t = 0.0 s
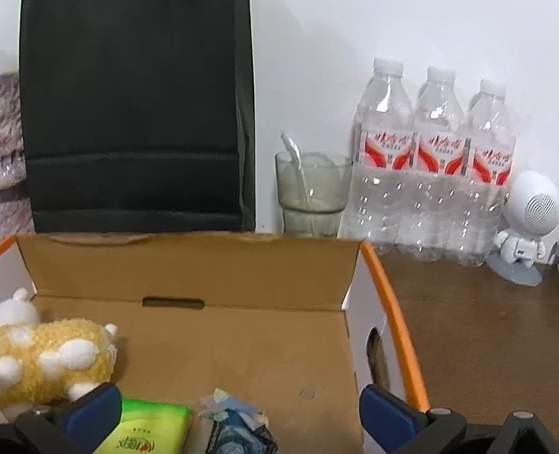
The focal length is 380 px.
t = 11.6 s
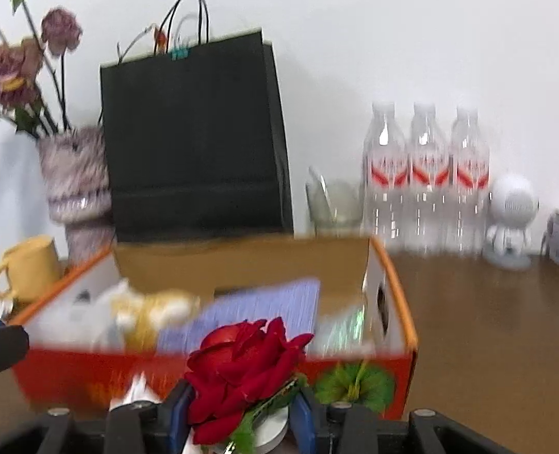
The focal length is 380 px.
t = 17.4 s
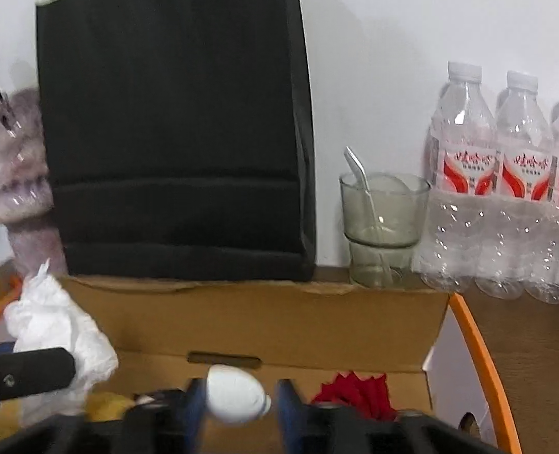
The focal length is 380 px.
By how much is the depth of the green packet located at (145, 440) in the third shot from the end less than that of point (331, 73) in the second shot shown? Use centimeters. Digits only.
37.8
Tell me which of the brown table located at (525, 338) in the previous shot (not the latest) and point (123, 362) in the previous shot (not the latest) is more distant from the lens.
brown table located at (525, 338) in the previous shot (not the latest)
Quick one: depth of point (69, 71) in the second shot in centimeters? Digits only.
60.8
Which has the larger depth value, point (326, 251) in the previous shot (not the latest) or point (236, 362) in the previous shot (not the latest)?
point (326, 251) in the previous shot (not the latest)
